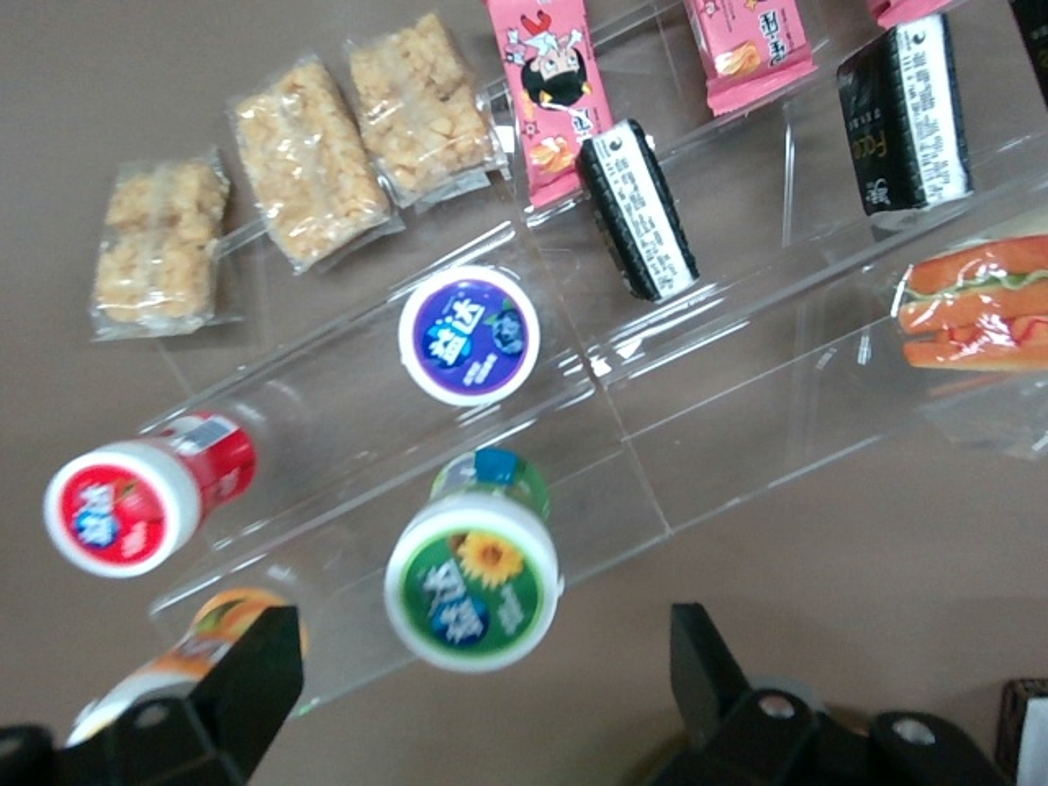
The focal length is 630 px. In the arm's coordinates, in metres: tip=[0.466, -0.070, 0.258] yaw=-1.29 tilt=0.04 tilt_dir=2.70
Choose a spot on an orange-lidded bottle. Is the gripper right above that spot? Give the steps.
Orange-lidded bottle: at (180, 657)
Spot straight below the gripper: (503, 547)
Gap right in the picture ≈ -0.123 m
Gap up in the picture ≈ -0.053 m
Picture right, in the arm's axes = (cos(yaw), sin(yaw)) = (cos(-1.29), sin(-1.29)) = (0.277, -0.961)
Picture up, in the arm's axes = (-sin(yaw), cos(yaw)) = (0.961, 0.277)
Move = gap right × picture right + gap up × picture up = -0.123 × (0.277, -0.961) + (-0.053) × (0.961, 0.277) = (-0.085, 0.104) m
New position = tip + move = (0.466, -0.070) + (-0.085, 0.104) = (0.381, 0.034) m
Length of the move = √((-0.085)² + 0.104²) = 0.134 m
Lined up (within 0.02 m)? 0.134 ≥ 0.02, so no
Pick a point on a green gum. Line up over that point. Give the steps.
Green gum: at (472, 573)
Spot straight below the gripper: (503, 547)
Gap right in the picture ≈ -0.010 m
Gap up in the picture ≈ -0.009 m
Picture right, in the arm's axes = (cos(yaw), sin(yaw)) = (cos(-1.29), sin(-1.29)) = (0.277, -0.961)
Picture up, in the arm's axes = (-sin(yaw), cos(yaw)) = (0.961, 0.277)
Move = gap right × picture right + gap up × picture up = -0.010 × (0.277, -0.961) + (-0.009) × (0.961, 0.277) = (-0.011, 0.007) m
New position = tip + move = (0.466, -0.070) + (-0.011, 0.007) = (0.455, -0.063) m
Length of the move = √((-0.011)² + 0.007²) = 0.013 m
Lined up already (within 0.02 m)? 0.013 < 0.02, so yes
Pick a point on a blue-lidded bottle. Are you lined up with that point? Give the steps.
Blue-lidded bottle: at (470, 334)
Spot straight below the gripper: (503, 547)
Gap right in the picture ≈ -0.016 m
Gap up in the picture ≈ 0.061 m
Picture right, in the arm's axes = (cos(yaw), sin(yaw)) = (cos(-1.29), sin(-1.29)) = (0.277, -0.961)
Picture up, in the arm's axes = (-sin(yaw), cos(yaw)) = (0.961, 0.277)
Move = gap right × picture right + gap up × picture up = -0.016 × (0.277, -0.961) + 0.061 × (0.961, 0.277) = (0.054, 0.032) m
New position = tip + move = (0.466, -0.070) + (0.054, 0.032) = (0.520, -0.038) m
Length of the move = √(0.054² + 0.032²) = 0.063 m
Lined up (within 0.02 m)? 0.063 ≥ 0.02, so no
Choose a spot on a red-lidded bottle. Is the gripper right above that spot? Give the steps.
Red-lidded bottle: at (141, 500)
Spot straight below the gripper: (503, 547)
Gap right in the picture ≈ -0.154 m
Gap up in the picture ≈ -0.004 m
Picture right, in the arm's axes = (cos(yaw), sin(yaw)) = (cos(-1.29), sin(-1.29)) = (0.277, -0.961)
Picture up, in the arm's axes = (-sin(yaw), cos(yaw)) = (0.961, 0.277)
Move = gap right × picture right + gap up × picture up = -0.154 × (0.277, -0.961) + (-0.004) × (0.961, 0.277) = (-0.047, 0.147) m
New position = tip + move = (0.466, -0.070) + (-0.047, 0.147) = (0.419, 0.077) m
Length of the move = √((-0.047)² + 0.147²) = 0.154 m
Lined up (within 0.02 m)? 0.154 ≥ 0.02, so no
